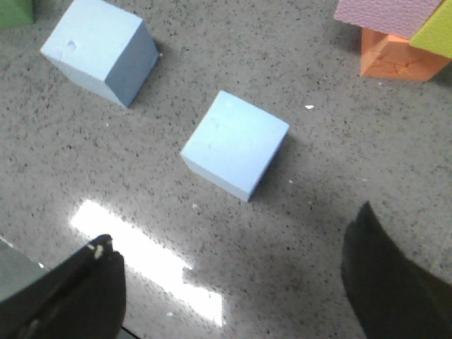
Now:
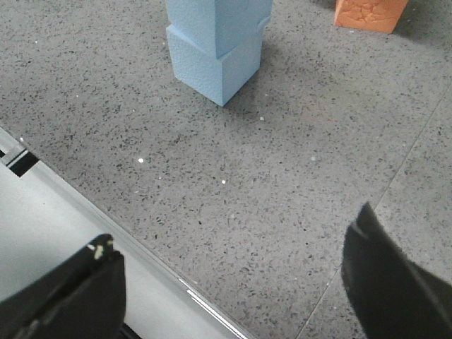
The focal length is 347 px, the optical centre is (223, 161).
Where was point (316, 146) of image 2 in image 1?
hidden
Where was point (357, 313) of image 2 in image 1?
on the gripper
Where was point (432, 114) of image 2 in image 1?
out of view
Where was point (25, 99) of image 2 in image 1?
[34, 219]
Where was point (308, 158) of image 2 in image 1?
hidden
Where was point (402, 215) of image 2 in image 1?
hidden
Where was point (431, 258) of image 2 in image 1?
out of view
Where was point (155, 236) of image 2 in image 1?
out of view
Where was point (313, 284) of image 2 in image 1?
out of view
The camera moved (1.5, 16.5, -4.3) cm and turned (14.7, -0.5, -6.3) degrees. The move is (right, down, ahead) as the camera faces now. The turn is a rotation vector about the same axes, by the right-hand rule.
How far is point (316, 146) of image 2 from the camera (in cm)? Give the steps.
Same point in image 1: hidden, so can't triangulate
Estimated depth: about 30.4 cm
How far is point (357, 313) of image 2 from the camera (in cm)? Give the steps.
Same point in image 1: it moves with the camera, so can't triangulate
Estimated depth: about 10.6 cm
